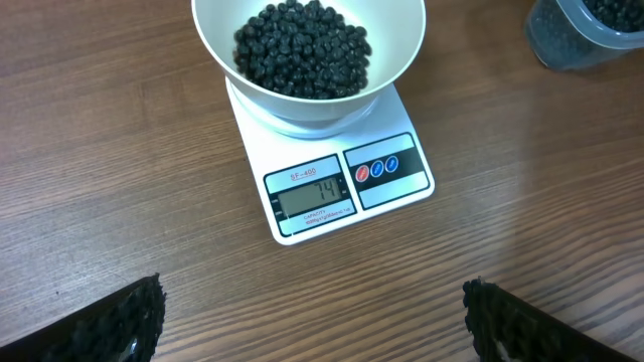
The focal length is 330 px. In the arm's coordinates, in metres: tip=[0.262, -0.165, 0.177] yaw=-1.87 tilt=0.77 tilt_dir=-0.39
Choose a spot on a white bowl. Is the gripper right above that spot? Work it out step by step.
White bowl: pixel (392, 20)
Going straight down, the gripper lands at: (301, 289)
Offset right in the picture ≈ 0.070 m
Offset up in the picture ≈ 0.220 m
Picture right, in the arm's axes = (cos(yaw), sin(yaw)) = (cos(-1.87), sin(-1.87)) = (-0.295, -0.956)
Picture up, in the arm's axes = (-sin(yaw), cos(yaw)) = (0.956, -0.295)
Move = offset right * picture right + offset up * picture up = 0.070 * (-0.295, -0.956) + 0.220 * (0.956, -0.295) = (0.190, -0.132) m
Goal = tip + move = (0.262, -0.165) + (0.190, -0.132) = (0.452, -0.297) m
Distance to move = sqrt(0.190^2 + (-0.132)^2) = 0.231 m
Lined up (within 0.02 m)? 0.231 >= 0.02, so no
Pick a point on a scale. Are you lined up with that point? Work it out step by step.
Scale: pixel (336, 179)
Going straight down, the gripper lands at: (301, 289)
Offset right in the picture ≈ 0.028 m
Offset up in the picture ≈ 0.092 m
Picture right, in the arm's axes = (cos(yaw), sin(yaw)) = (cos(-1.87), sin(-1.87)) = (-0.295, -0.956)
Picture up, in the arm's axes = (-sin(yaw), cos(yaw)) = (0.956, -0.295)
Move = offset right * picture right + offset up * picture up = 0.028 * (-0.295, -0.956) + 0.092 * (0.956, -0.295) = (0.080, -0.054) m
Goal = tip + move = (0.262, -0.165) + (0.080, -0.054) = (0.342, -0.219) m
Distance to move = sqrt(0.080^2 + (-0.054)^2) = 0.097 m
Lined up (within 0.02 m)? 0.097 >= 0.02, so no
